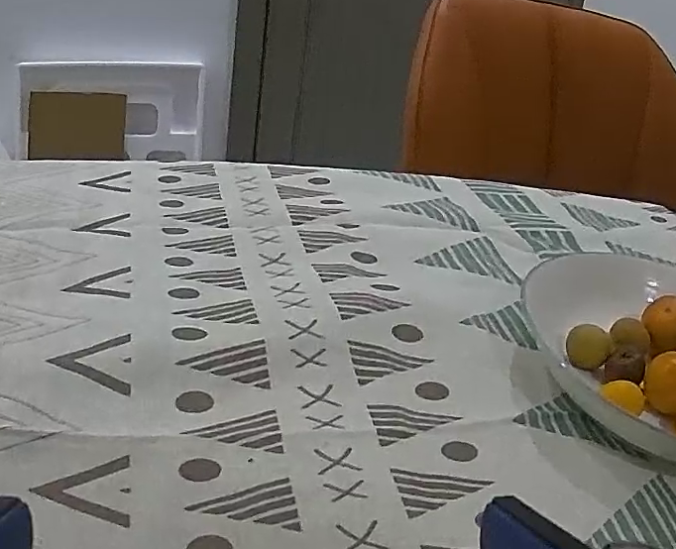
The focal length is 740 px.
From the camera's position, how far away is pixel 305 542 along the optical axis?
287 mm

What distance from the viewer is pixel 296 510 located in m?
0.30

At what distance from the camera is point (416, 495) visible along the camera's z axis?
31.9 centimetres

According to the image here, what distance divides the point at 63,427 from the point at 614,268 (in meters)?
0.36

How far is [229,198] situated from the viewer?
0.57 meters

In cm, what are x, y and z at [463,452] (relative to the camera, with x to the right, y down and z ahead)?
(6.2, 8.6, 35.0)

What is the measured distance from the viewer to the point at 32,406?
0.33 metres

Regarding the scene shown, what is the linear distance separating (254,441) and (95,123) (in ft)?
5.08

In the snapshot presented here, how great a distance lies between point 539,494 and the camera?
328 mm

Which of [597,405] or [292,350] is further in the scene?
[292,350]

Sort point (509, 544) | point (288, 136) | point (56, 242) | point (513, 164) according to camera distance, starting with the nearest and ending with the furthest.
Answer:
1. point (509, 544)
2. point (56, 242)
3. point (513, 164)
4. point (288, 136)

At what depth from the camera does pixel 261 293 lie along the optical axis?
44.3 centimetres

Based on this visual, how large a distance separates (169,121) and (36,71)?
35.9 cm

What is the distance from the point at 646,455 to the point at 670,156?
2.312 ft

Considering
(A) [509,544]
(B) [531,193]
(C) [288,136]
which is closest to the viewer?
(A) [509,544]

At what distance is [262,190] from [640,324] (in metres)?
0.31

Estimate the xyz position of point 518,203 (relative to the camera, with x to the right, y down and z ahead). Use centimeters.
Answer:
(16.3, -6.5, 65.1)

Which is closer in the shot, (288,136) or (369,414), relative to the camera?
(369,414)

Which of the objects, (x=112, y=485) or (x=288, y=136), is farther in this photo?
(x=288, y=136)

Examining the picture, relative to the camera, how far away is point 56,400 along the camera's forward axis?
0.33 meters

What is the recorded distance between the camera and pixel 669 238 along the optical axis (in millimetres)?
639

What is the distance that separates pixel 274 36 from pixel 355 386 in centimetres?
151.2

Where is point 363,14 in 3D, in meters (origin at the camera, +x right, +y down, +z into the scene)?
(0.072, -0.644, 1.750)
